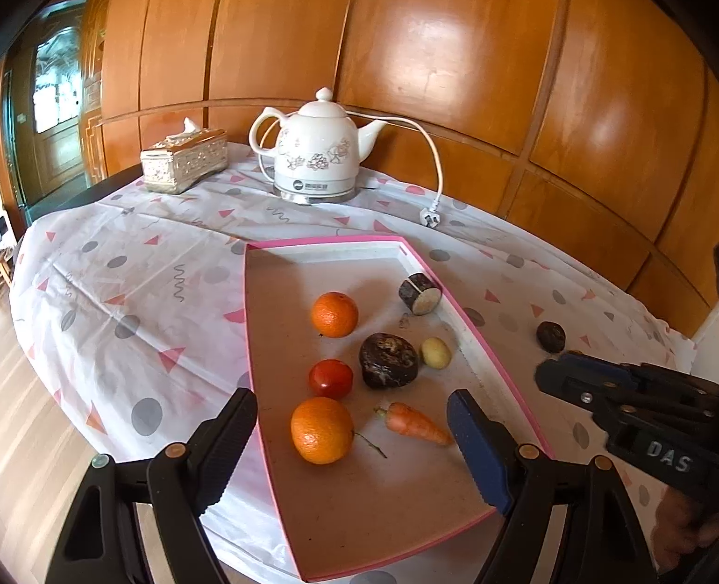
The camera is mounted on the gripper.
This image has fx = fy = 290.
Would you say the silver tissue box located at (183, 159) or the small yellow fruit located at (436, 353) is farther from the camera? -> The silver tissue box
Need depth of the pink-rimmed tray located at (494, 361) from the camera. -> 8.4 inches
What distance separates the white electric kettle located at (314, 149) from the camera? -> 15.6 inches
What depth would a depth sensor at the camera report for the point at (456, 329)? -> 10.2 inches
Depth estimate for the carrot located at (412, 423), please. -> 6.7 inches
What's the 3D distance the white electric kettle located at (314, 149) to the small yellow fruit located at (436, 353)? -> 13.6 inches
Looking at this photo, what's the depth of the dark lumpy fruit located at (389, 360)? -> 7.9 inches
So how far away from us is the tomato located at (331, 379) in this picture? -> 7.2 inches
